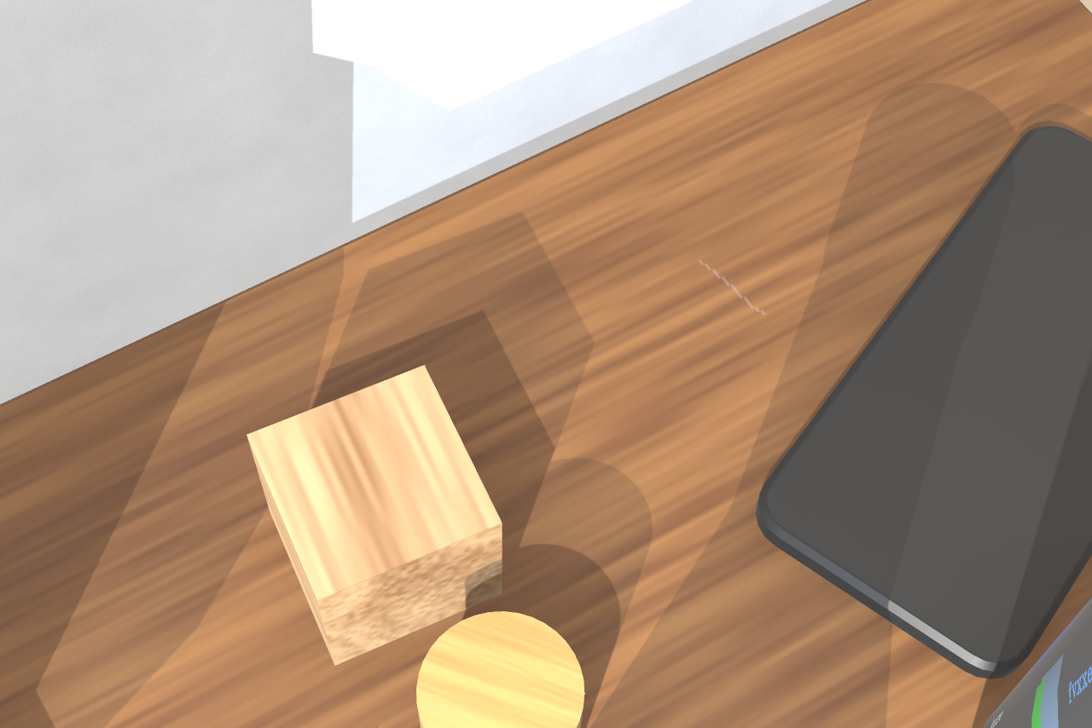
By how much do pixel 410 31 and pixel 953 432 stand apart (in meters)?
0.18

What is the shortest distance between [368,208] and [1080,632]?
29.3 centimetres

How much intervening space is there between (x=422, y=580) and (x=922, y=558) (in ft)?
0.37

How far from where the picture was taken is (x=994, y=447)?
0.39m

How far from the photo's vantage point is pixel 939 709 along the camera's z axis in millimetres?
366

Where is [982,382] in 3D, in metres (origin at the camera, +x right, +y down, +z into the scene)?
(0.103, 0.004, 0.396)

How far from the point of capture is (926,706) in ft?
1.20

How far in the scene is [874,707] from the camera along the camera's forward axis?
0.37 meters

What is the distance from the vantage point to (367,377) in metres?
0.40

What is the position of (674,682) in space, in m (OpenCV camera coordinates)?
(0.028, 0.070, 0.368)

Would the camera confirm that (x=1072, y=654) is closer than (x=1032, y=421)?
Yes

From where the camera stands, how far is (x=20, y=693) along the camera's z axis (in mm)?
363

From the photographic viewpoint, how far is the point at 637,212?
427mm

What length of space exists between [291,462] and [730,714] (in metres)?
0.11

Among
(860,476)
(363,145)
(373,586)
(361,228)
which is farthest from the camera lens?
(361,228)

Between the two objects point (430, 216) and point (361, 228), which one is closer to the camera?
point (430, 216)

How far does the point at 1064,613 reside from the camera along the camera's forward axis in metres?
0.38
